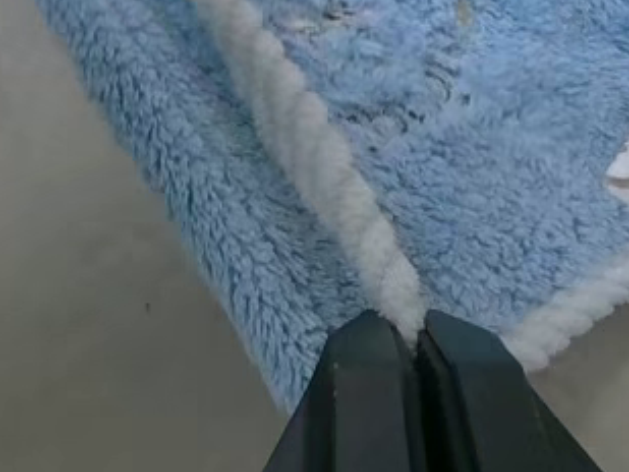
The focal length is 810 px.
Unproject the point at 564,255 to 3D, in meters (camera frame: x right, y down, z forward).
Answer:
(0.038, 0.003, 0.121)

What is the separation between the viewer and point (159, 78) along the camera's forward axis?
0.395 feet

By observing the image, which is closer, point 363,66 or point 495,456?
point 495,456

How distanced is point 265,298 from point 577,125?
6.3cm

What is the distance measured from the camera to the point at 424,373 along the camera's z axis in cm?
7.9

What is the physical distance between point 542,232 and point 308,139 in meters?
0.039

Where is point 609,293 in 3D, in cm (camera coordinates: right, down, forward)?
(4.5, 0.9, 12.1)

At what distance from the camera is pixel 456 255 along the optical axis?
0.117 metres

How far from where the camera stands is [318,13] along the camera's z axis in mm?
133

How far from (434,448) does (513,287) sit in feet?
0.162

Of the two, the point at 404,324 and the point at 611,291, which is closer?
the point at 404,324

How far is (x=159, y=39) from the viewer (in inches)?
4.89

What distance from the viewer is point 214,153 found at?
11.3cm

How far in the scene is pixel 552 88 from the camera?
134 mm

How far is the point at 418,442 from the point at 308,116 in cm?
5.9

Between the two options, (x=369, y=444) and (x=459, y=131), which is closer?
(x=369, y=444)

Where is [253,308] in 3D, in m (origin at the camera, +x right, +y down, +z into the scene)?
(-0.008, 0.009, 0.104)

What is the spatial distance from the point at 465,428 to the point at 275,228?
0.150 ft

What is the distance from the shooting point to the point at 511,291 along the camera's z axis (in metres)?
0.116

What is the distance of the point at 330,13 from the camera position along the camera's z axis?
13.3 centimetres
